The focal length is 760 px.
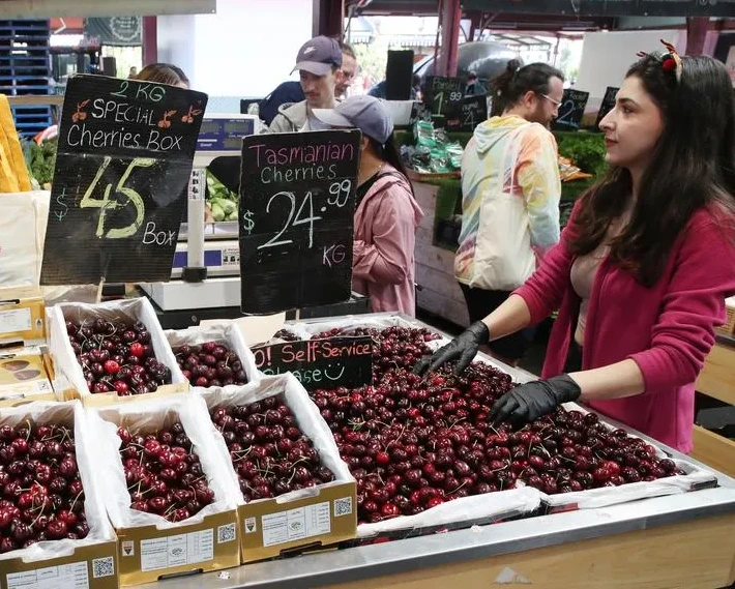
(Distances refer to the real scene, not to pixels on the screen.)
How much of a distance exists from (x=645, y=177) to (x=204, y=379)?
1416mm

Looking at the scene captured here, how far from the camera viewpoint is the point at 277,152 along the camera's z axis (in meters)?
2.22

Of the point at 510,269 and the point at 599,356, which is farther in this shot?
the point at 510,269

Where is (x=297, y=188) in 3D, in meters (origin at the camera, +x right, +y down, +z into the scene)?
(-0.21, -0.32, 2.30)

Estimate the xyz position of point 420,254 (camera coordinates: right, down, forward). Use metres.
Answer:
(0.47, -0.36, 6.67)

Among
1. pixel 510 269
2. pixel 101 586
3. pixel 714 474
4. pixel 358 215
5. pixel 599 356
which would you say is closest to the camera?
pixel 101 586

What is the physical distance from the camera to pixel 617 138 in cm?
229

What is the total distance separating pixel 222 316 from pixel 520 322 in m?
1.23

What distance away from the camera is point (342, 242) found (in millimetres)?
2455

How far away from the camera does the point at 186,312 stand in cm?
308

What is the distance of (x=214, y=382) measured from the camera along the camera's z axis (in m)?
2.11

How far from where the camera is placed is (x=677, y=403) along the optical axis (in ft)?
7.70

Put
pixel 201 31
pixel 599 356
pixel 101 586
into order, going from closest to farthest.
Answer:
pixel 101 586, pixel 599 356, pixel 201 31

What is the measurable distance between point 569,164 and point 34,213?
5.57 m

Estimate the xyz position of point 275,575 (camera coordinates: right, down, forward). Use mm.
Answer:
(-180, 552, 1491)

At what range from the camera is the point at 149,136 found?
2215 millimetres

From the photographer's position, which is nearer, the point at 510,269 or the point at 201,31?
the point at 510,269

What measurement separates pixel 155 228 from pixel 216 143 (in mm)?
941

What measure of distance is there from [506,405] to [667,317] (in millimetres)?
536

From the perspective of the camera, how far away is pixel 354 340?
2221 millimetres

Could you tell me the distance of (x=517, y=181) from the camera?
3.99m

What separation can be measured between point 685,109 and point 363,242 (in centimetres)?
162

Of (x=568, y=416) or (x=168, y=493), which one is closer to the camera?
(x=168, y=493)
